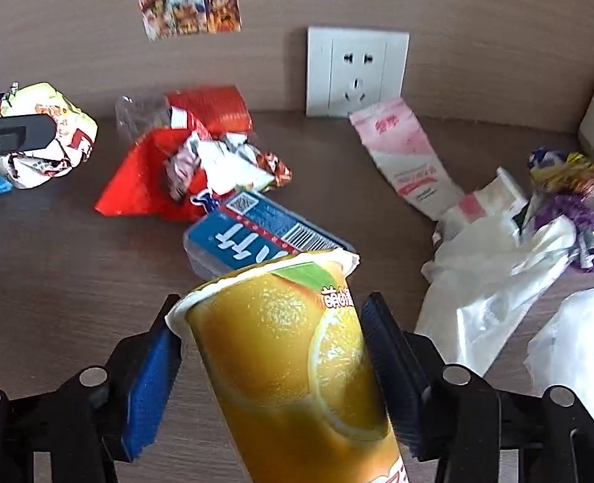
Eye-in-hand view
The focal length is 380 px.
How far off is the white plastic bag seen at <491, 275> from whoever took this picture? approx. 16.9 cm
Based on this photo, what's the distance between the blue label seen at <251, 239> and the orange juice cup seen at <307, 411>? approx. 12.5 cm
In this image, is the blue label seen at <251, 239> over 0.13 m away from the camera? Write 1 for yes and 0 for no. 1
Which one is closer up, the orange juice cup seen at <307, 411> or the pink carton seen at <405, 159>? the orange juice cup
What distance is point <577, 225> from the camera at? approx. 17.5 cm
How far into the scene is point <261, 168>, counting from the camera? approx. 23.3 cm
